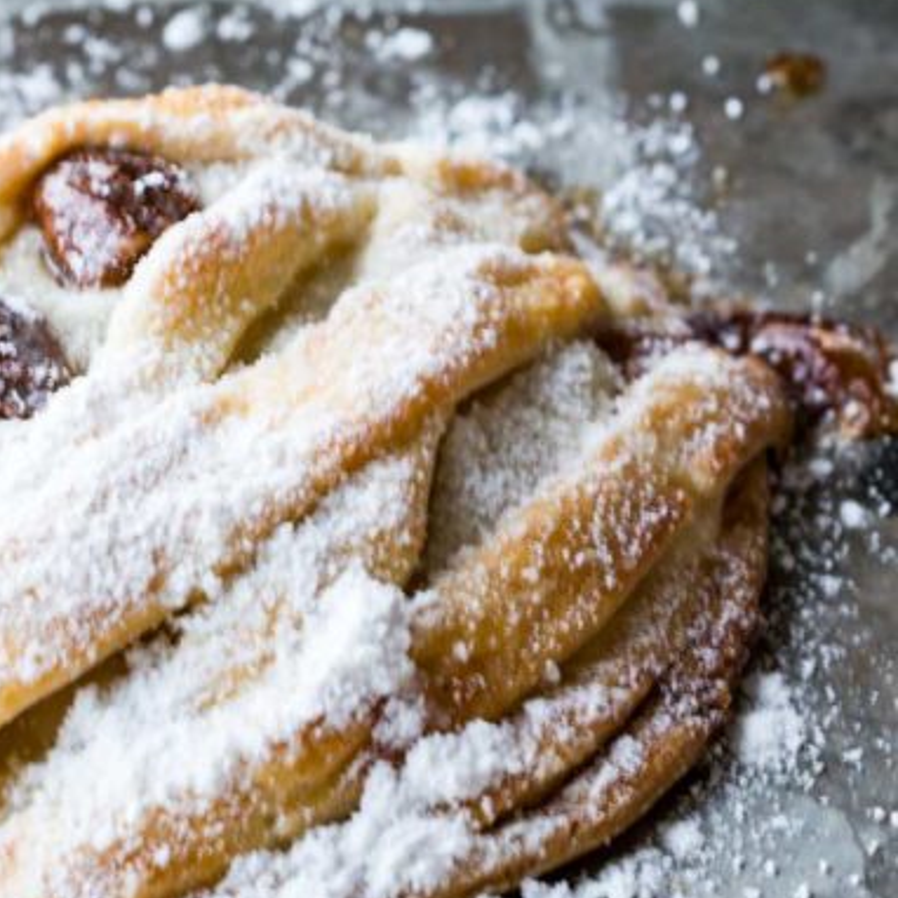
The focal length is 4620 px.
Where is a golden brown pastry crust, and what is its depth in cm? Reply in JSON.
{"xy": [172, 577], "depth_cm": 44.5}
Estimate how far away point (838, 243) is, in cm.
49.8
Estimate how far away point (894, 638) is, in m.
0.464
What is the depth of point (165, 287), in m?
0.463
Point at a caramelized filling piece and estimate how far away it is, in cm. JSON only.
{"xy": [109, 212], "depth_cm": 47.4}
